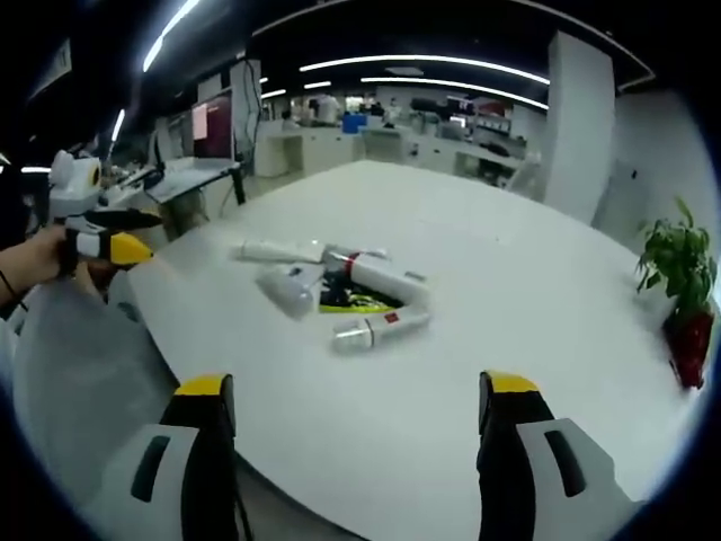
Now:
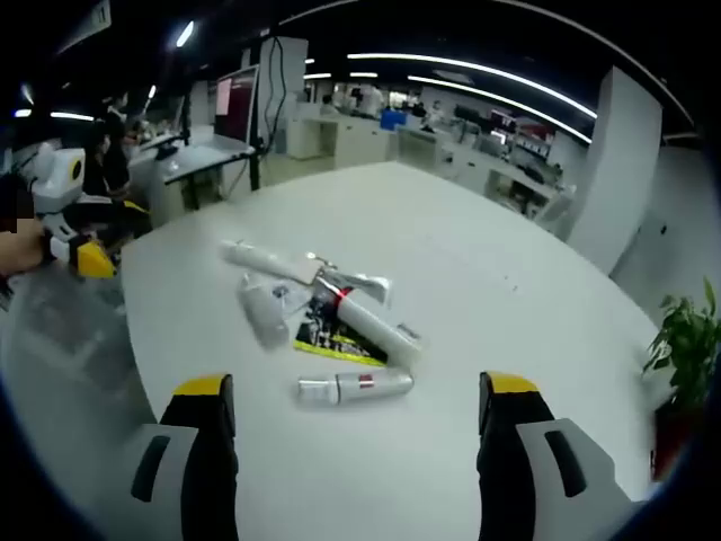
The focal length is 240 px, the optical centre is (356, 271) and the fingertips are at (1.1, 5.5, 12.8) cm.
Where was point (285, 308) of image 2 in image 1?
[304, 282]
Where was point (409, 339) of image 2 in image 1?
[418, 282]
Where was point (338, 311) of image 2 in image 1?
[351, 275]
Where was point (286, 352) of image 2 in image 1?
[314, 316]
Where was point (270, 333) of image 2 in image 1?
[295, 303]
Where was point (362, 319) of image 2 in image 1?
[374, 276]
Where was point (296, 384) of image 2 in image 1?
[331, 337]
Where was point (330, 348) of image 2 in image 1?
[352, 306]
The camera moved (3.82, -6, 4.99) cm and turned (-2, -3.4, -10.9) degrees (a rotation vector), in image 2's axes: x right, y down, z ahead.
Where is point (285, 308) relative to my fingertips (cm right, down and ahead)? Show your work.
Match in image 1: (304, 282)
Lens distortion: small
With the camera's turn undone = (304, 282) rotated by (2, 3.4, 10.9) degrees = (318, 265)
Parallax in y = 265 − 308 = -43 px
Pixels from centre = 265 − 271 = -6 px
Depth = (focal length × move down − pixels from centre × move ahead) ÷ parallax = (240 × (-6) − (-6) × 4.99) ÷ (-43) = (-1440 − (-29.94)) ÷ (-43) = -1410.06 ÷ (-43) = 32.8 cm
Right of the camera ≈ -10.1 cm
Down from the camera ≈ 5.2 cm
Offset = (right, down, depth) − fingertips = (-10.1, 5.2, 32.8) − (1.1, 5.5, 12.8) = (-11.2, -0.3, 20.0) cm
If I closed now, would that point be between the fingertips? no
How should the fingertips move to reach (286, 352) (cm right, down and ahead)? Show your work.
Match in image 1: (314, 316)
Lens distortion: too large to triangulate
Estimated depth ≈ 27.7 cm
Right of the camera ≈ -8.7 cm
Down from the camera ≈ 10.0 cm
Offset = (right, down, depth) − fingertips = (-8.7, 10.0, 27.7) − (1.1, 5.5, 12.8) = (-9.8, 4.5, 14.9) cm
If I closed now, would that point be between the fingertips? no
